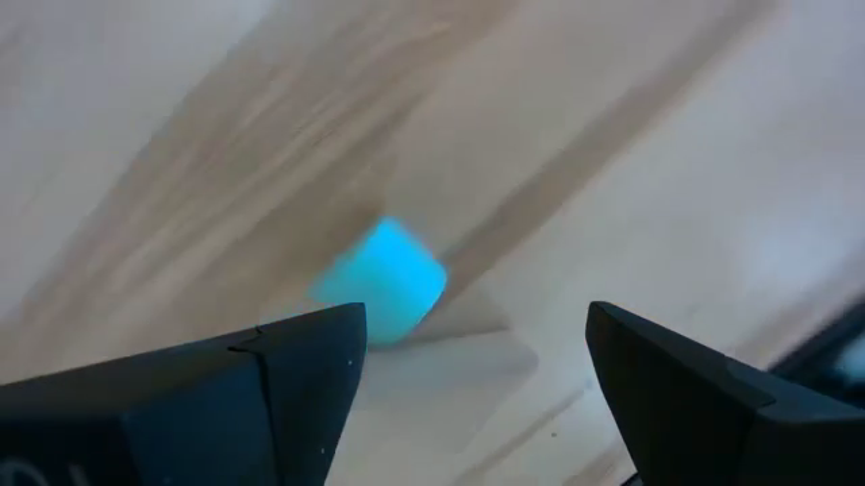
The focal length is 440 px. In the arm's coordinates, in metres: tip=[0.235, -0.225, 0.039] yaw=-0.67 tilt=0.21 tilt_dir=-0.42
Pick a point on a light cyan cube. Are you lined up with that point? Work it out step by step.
Light cyan cube: at (385, 281)
Where the gripper would land: (441, 266)
Gap right in the picture ≈ -0.020 m
Gap up in the picture ≈ -0.001 m
Picture right, in the arm's axes = (cos(yaw), sin(yaw)) = (cos(-0.67), sin(-0.67)) = (0.784, -0.621)
Picture up, in the arm's axes = (-sin(yaw), cos(yaw)) = (0.621, 0.784)
Move = gap right × picture right + gap up × picture up = -0.020 × (0.784, -0.621) + (-0.001) × (0.621, 0.784) = (-0.016, 0.012) m
Target = tip + move = (0.235, -0.225) + (-0.016, 0.012) = (0.219, -0.213) m
Distance to move = √((-0.016)² + 0.012²) = 0.02000 m
Lined up (within 0.02 m)? 0.02000 ≥ 0.02, so no
